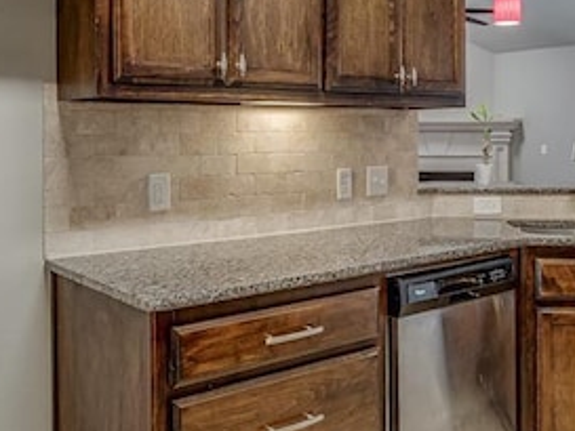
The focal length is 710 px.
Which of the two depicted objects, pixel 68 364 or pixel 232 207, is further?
pixel 232 207

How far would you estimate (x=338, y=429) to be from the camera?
2.06 m

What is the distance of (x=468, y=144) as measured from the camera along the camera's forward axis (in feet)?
29.9

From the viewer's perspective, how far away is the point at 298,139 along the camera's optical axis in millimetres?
2725

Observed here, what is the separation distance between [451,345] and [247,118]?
3.42 feet

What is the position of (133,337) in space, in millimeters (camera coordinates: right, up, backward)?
(-372, -289, -1750)

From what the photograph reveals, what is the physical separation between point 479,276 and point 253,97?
0.97 m

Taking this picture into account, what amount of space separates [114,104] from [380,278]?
0.98 metres

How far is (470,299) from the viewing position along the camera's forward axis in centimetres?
239

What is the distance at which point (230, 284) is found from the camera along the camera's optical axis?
1.80 metres

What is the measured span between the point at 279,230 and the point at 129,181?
0.65 m

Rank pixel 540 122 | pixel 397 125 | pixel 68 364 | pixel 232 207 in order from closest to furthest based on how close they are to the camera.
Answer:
pixel 68 364
pixel 232 207
pixel 397 125
pixel 540 122

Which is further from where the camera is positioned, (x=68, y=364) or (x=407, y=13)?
(x=407, y=13)

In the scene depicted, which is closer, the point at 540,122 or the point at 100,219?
the point at 100,219

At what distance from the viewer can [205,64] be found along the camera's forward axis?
6.83 ft

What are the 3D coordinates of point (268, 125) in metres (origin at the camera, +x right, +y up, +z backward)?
(-0.07, 0.34, -2.63)

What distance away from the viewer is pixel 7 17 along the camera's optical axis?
6.51 ft

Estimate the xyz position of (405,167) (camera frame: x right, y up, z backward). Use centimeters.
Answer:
(51, 22, -310)

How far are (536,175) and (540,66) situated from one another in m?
1.51

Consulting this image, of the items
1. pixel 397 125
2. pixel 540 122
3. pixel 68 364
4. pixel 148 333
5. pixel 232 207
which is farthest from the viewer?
pixel 540 122

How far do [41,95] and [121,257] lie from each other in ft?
1.79

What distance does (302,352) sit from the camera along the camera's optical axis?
76.9 inches

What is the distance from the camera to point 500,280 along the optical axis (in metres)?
2.51
